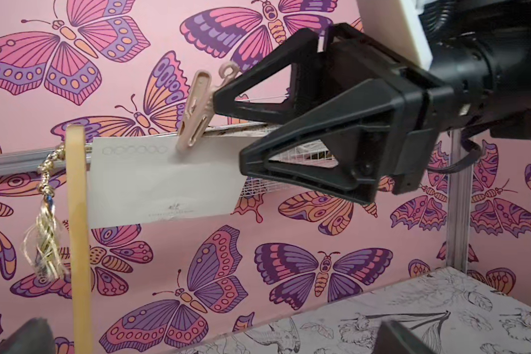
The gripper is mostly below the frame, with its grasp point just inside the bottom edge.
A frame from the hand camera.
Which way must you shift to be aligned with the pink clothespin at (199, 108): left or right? left
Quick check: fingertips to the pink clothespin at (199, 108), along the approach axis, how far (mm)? 150 mm
